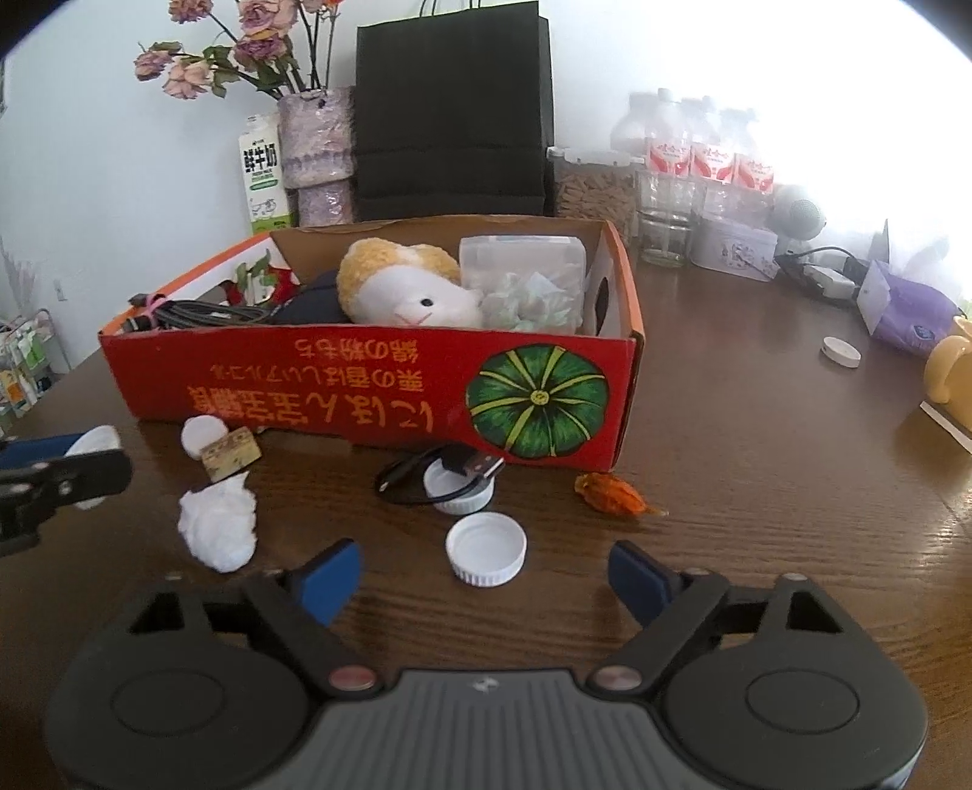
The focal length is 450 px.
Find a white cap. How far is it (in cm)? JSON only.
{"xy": [484, 544], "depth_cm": 17.0}
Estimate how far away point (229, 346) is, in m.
0.196
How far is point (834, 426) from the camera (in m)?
0.235
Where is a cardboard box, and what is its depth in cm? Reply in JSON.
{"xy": [410, 388], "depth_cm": 19.5}
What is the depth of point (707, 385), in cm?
27.2
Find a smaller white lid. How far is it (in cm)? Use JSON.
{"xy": [835, 349], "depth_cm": 30.3}
